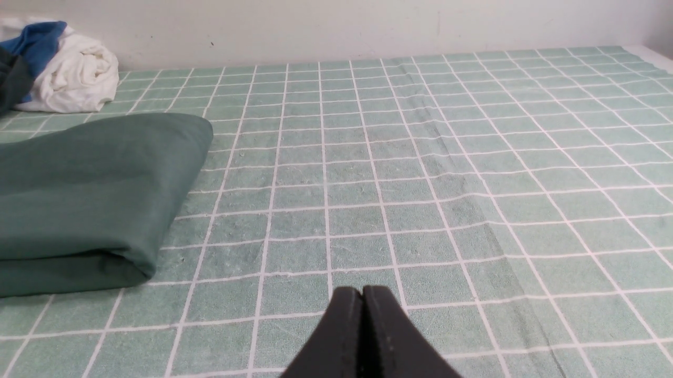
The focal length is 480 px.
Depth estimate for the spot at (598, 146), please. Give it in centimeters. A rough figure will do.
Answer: Roughly 48 centimeters from the viewpoint.
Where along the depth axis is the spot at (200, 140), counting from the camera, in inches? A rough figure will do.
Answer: Roughly 18 inches from the viewpoint.
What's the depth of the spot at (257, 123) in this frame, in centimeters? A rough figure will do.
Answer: The depth is 56 centimeters.
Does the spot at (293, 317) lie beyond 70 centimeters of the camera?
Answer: no
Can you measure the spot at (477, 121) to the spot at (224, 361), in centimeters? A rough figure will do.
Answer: Best guess: 39 centimeters.
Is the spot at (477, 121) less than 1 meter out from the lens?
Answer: yes
